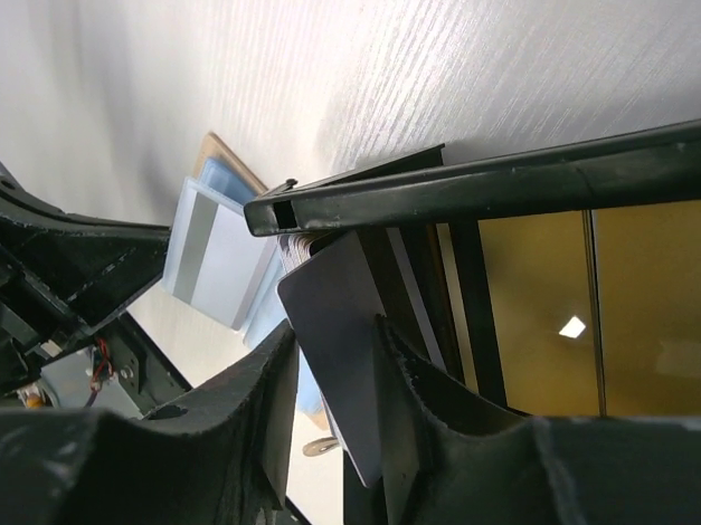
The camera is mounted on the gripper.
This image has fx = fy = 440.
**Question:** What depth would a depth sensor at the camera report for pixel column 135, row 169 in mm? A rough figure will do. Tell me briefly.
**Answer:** Maybe 310 millimetres.

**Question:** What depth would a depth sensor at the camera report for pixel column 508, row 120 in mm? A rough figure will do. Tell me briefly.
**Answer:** Maybe 142 millimetres.

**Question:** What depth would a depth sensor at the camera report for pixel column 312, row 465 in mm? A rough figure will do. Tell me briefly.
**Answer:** Maybe 302 millimetres.

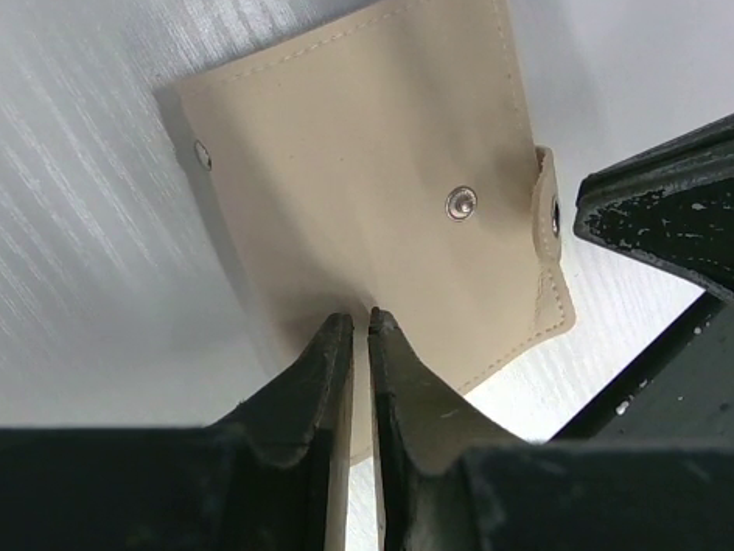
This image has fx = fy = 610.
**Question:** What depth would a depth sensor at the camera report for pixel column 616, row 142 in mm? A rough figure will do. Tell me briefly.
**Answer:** Maybe 197 millimetres.

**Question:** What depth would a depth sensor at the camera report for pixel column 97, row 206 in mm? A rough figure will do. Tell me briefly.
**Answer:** Maybe 127 millimetres.

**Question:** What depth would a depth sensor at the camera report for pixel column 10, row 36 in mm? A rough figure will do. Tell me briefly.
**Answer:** Maybe 112 millimetres.

